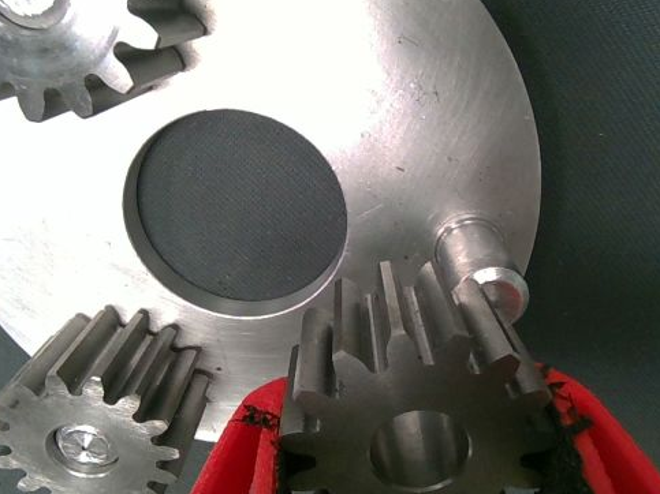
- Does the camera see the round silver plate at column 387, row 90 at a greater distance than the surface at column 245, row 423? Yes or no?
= Yes
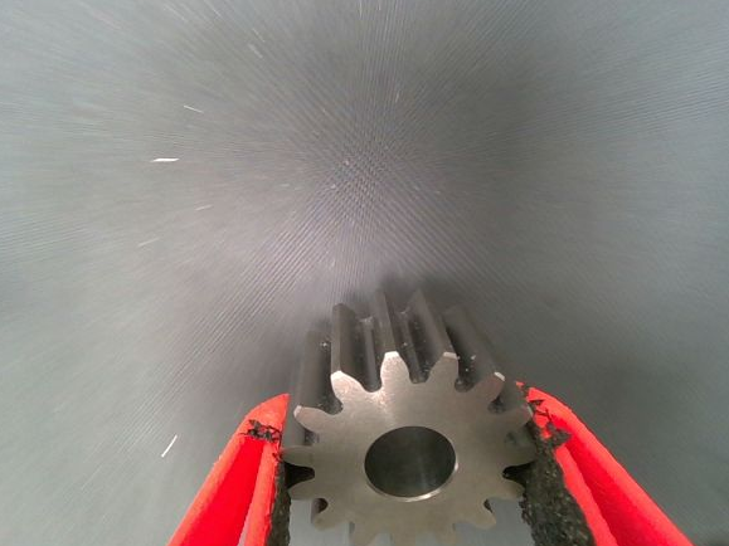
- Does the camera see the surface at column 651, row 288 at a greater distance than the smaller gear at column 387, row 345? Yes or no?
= Yes
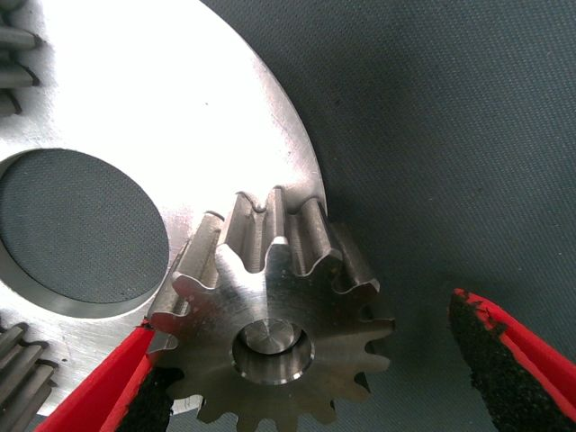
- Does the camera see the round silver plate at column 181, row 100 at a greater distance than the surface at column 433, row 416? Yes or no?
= No
